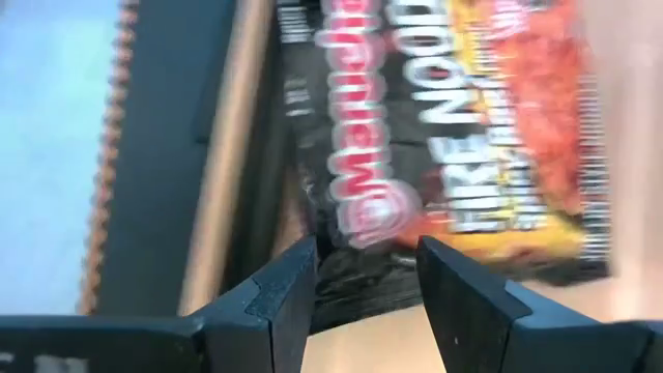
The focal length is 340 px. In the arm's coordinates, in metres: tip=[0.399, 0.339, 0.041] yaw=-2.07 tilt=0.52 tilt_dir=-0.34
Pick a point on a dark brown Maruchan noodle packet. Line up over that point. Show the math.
Dark brown Maruchan noodle packet: pixel (442, 115)
Going straight down, the gripper lands at: (365, 248)
Offset right in the image ≈ 0.027 m
Offset up in the image ≈ 0.044 m
Image right, in the arm's axes = (cos(yaw), sin(yaw)) = (cos(-2.07), sin(-2.07)) = (-0.479, -0.878)
Image up, in the arm's axes = (-sin(yaw), cos(yaw)) = (0.878, -0.479)
Move = offset right * image right + offset up * image up = 0.027 * (-0.479, -0.878) + 0.044 * (0.878, -0.479) = (0.026, -0.045) m
Goal = tip + move = (0.399, 0.339) + (0.026, -0.045) = (0.425, 0.294) m
Length of the move = sqrt(0.026^2 + (-0.045)^2) = 0.052 m
Lined up before moving (within 0.02 m)? 0.052 >= 0.02, so no
